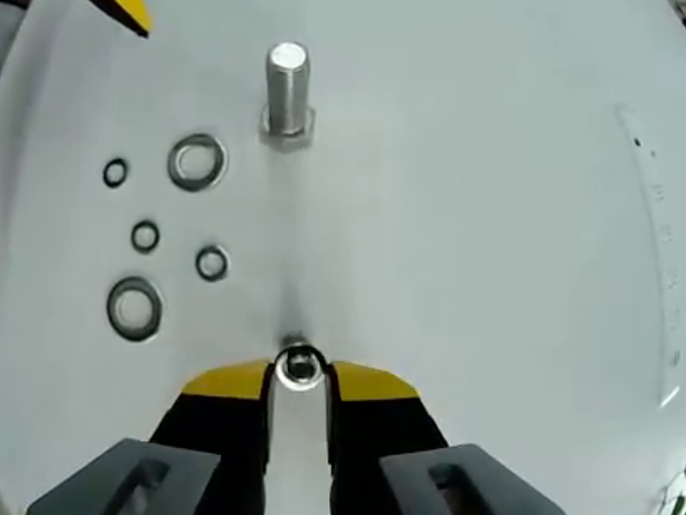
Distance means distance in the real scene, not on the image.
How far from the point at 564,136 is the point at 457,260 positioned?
0.145 metres

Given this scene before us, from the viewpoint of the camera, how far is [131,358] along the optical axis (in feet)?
0.534

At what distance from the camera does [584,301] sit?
21.1 cm

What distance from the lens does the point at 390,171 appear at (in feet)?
0.653

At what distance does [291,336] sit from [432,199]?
0.109 meters

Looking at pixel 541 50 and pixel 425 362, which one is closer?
pixel 425 362

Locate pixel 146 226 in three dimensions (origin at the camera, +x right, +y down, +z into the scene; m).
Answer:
(-0.107, -0.015, 0.173)

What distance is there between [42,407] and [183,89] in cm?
22.6

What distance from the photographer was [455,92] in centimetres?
21.5

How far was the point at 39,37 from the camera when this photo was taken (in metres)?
0.173

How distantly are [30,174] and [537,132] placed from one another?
0.358 m

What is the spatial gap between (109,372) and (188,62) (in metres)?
0.199

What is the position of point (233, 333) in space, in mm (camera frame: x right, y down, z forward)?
(-55, 40, 174)

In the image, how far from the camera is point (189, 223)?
6.99 inches

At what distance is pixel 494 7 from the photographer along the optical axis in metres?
0.240

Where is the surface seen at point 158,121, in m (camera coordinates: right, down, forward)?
(-0.110, -0.081, 0.182)

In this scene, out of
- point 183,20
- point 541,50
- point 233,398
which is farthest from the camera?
point 541,50

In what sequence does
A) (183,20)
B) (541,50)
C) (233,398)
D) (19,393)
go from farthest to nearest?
(541,50) > (183,20) > (19,393) > (233,398)

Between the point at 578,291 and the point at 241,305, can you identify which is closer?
the point at 241,305

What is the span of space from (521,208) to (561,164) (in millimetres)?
59

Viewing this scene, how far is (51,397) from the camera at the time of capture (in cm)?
15.0

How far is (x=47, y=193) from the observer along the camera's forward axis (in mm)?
164

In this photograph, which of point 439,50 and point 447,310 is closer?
point 447,310
